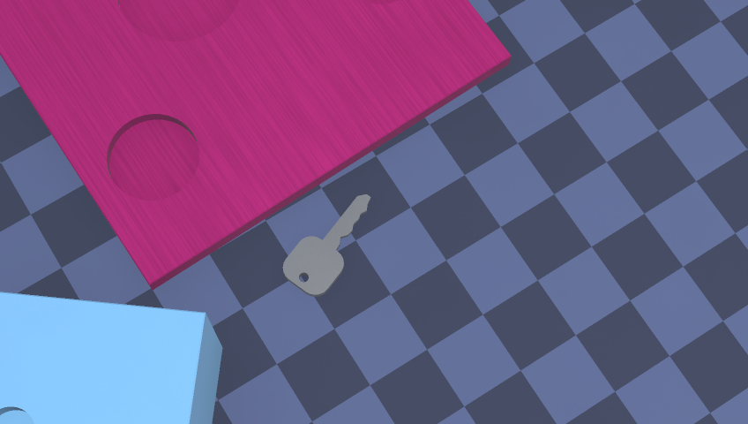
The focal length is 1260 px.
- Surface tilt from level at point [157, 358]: 0 deg
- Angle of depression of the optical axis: 72 deg
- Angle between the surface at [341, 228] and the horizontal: 0 deg
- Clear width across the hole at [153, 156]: 3.8 centimetres
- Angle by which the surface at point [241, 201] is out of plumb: 90 deg
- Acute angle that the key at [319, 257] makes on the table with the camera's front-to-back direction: 35 deg
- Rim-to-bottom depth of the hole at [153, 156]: 0.6 centimetres
